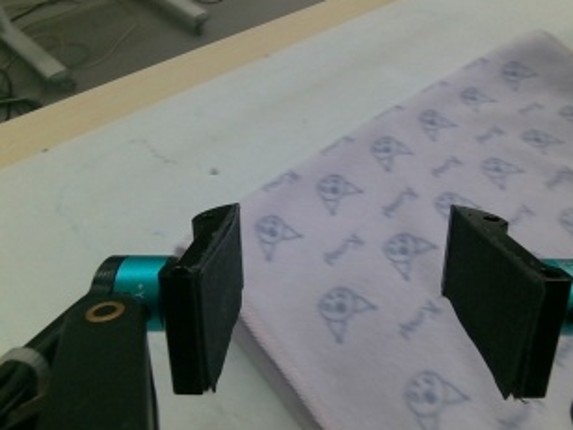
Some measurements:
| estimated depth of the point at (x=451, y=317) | 216 mm |
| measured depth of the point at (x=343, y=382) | 195 mm |
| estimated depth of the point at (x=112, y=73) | 1410 mm |
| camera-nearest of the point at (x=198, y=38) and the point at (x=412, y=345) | The point at (x=412, y=345) |
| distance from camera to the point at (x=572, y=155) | 294 mm |
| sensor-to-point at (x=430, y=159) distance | 290 mm |
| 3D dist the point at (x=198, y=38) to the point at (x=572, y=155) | 1516 mm |
